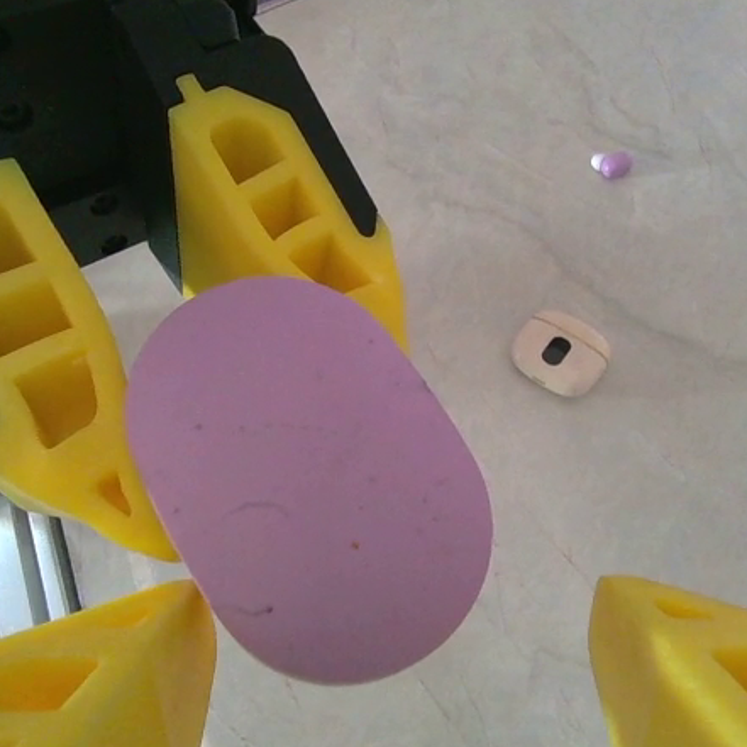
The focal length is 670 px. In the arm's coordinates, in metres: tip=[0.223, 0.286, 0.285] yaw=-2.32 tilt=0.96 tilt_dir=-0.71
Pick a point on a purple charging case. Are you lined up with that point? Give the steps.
Purple charging case: at (307, 480)
Spot straight below the gripper: (402, 614)
Offset right in the image ~ -0.011 m
Offset up in the image ~ 0.015 m
Image right, in the arm's axes = (cos(yaw), sin(yaw)) = (cos(-2.32), sin(-2.32)) = (-0.681, -0.732)
Image up, in the arm's axes = (-sin(yaw), cos(yaw)) = (0.732, -0.681)
Move = offset right * image right + offset up * image up = -0.011 * (-0.681, -0.732) + 0.015 * (0.732, -0.681) = (0.018, -0.002) m
Target = tip + move = (0.223, 0.286) + (0.018, -0.002) = (0.241, 0.284) m
Distance to move = sqrt(0.018**2 + (-0.002)**2) = 0.018 m
Lined up (within 0.02 m)? 0.018 < 0.02, so yes
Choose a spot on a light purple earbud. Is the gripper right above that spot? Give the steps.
Light purple earbud: at (612, 165)
Spot straight below the gripper: (402, 614)
Offset right in the image ~ 0.134 m
Offset up in the image ~ 0.328 m
Image right, in the arm's axes = (cos(yaw), sin(yaw)) = (cos(-2.32), sin(-2.32)) = (-0.681, -0.732)
Image up, in the arm's axes = (-sin(yaw), cos(yaw)) = (0.732, -0.681)
Move = offset right * image right + offset up * image up = 0.134 * (-0.681, -0.732) + 0.328 * (0.732, -0.681) = (0.149, -0.321) m
Target = tip + move = (0.223, 0.286) + (0.149, -0.321) = (0.372, -0.035) m
Distance to move = sqrt(0.149**2 + (-0.321)**2) = 0.354 m
Lined up (within 0.02 m)? 0.354 >= 0.02, so no
